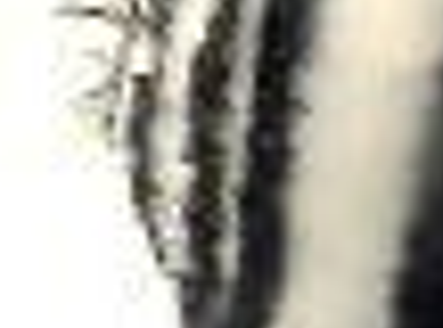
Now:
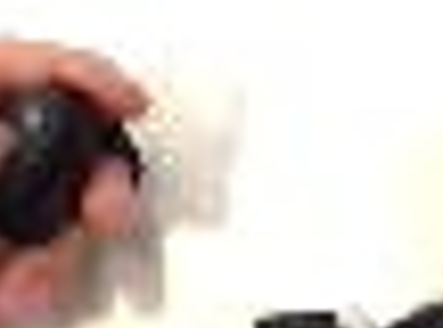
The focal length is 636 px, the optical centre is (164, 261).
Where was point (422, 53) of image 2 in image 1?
out of view
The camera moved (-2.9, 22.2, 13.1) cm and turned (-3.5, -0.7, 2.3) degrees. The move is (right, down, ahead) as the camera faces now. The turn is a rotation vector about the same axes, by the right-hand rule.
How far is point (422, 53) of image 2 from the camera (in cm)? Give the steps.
Match in image 1: out of view, so can't triangulate
Depth by eye ≈ 15.5 cm
